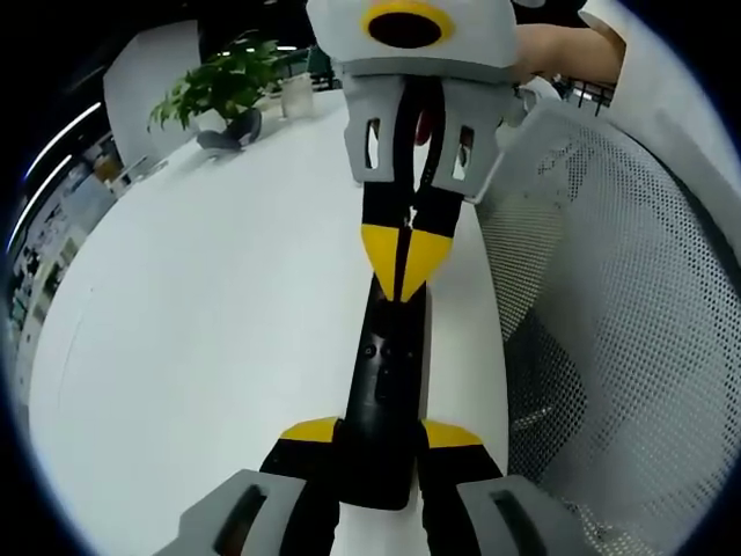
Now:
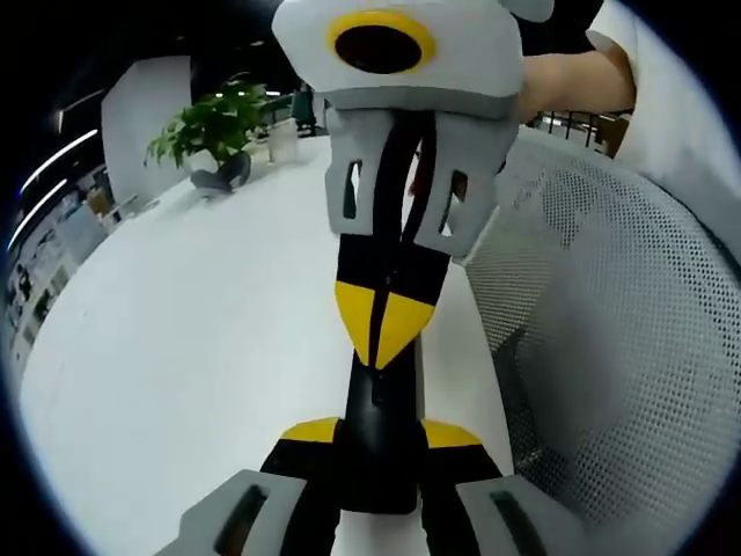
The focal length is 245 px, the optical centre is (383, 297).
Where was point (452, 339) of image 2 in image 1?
[464, 328]
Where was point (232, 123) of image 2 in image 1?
[241, 81]
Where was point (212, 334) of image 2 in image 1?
[216, 309]
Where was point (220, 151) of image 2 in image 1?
[229, 109]
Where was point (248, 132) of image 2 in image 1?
[260, 88]
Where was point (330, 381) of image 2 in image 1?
[334, 366]
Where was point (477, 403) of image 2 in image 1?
[481, 401]
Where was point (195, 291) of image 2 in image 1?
[200, 261]
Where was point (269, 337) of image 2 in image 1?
[273, 314]
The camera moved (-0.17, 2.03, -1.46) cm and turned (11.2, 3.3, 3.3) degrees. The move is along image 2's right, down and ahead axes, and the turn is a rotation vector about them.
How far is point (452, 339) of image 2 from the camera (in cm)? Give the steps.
In image 1: (464, 328)
Lens distortion: small
Corrected for the turn = (464, 328) rotated by (-11.2, -3.3, -3.3) degrees = (455, 373)
Shift in y = 373 - 339 = 34 px
Pixels from centre = 373 - 297 = 76 px
Depth = (focal length * move down - pixels from centre * move ahead) / shift = (245 * 2.03 - 76 * (-1.46)) / 34 = (497.35 - (-110.96)) / 34 = 608.31 / 34 = 17.9 cm
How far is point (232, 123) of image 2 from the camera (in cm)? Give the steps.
In image 1: (241, 81)
Lens distortion: too large to triangulate
Depth by eye ≈ 39.2 cm
